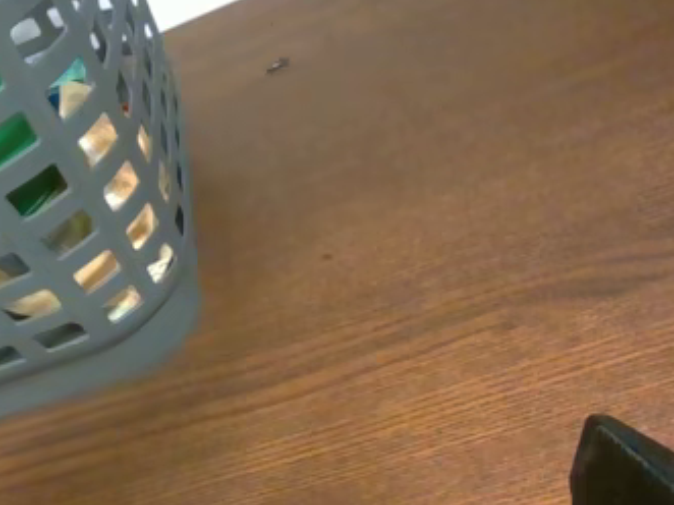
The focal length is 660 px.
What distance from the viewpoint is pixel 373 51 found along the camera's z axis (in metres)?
0.450

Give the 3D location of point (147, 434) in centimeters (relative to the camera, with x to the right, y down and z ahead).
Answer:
(-8.4, 8.0, 28.8)

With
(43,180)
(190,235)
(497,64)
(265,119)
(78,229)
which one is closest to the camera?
(43,180)

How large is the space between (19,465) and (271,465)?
125 millimetres

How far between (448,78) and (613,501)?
1.125 feet

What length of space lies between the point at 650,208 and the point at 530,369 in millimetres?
95

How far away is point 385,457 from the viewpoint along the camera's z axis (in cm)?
25.7

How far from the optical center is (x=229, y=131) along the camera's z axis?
1.428 feet

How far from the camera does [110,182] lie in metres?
0.246

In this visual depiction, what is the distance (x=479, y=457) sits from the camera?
0.815 feet

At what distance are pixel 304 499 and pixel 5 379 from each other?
14.7cm

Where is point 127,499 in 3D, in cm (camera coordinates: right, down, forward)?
(-8.7, 10.2, 26.9)

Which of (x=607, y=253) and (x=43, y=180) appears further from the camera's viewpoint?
(x=607, y=253)

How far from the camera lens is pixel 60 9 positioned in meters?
0.198

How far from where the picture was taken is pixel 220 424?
11.16 inches

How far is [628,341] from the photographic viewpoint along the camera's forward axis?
26.4 centimetres

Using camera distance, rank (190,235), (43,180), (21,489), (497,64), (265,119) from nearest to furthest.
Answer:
(43,180), (21,489), (190,235), (497,64), (265,119)

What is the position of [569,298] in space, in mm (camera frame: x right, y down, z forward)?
(91, 18, 283)

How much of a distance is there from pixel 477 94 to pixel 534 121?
0.042m

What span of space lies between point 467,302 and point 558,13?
227 mm

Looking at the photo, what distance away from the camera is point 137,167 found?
0.253 m

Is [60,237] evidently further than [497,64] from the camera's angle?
No

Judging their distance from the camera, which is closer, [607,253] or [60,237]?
[60,237]
